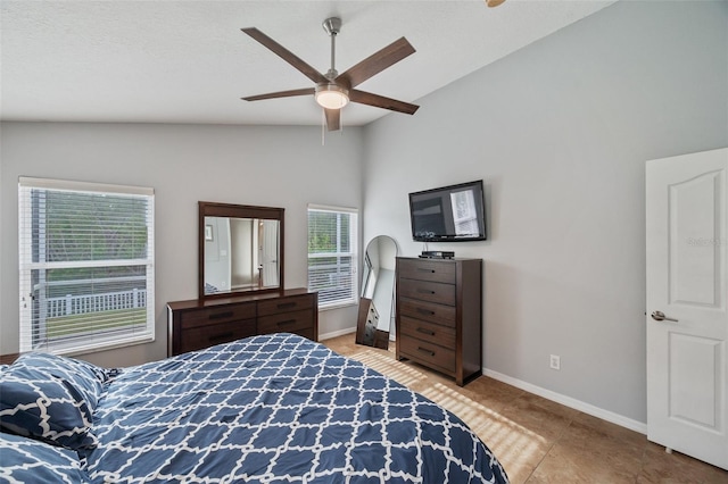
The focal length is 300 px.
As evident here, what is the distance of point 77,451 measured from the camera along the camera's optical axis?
112 cm

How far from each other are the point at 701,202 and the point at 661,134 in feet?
1.87

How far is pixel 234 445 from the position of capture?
3.69ft

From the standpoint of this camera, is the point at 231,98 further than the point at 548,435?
Yes

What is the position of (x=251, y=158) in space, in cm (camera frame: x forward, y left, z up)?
(361, 134, 100)

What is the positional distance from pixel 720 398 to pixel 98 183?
4808mm

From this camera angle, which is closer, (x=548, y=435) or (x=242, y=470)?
(x=242, y=470)

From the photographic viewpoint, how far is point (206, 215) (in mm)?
3279

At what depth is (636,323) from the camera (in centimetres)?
221

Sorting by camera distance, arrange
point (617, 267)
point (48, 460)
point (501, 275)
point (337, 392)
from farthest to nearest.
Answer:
point (501, 275)
point (617, 267)
point (337, 392)
point (48, 460)

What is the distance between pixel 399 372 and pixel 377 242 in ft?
5.93

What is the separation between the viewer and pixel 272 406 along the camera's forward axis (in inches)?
54.8

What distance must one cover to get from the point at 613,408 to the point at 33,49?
4.40 m

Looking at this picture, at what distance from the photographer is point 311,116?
358cm

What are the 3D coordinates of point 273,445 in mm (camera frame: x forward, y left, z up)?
(1130, 339, -765)

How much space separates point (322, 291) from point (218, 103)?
261cm

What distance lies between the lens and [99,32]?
1.58 metres

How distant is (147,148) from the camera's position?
2939 millimetres

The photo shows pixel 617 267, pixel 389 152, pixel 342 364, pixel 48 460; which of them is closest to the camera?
pixel 48 460

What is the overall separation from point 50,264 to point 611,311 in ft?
14.9

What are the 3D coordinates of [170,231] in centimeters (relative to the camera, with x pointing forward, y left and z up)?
(309, 199, 11)

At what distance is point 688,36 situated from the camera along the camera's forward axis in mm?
2008

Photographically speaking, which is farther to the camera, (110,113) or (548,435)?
(110,113)
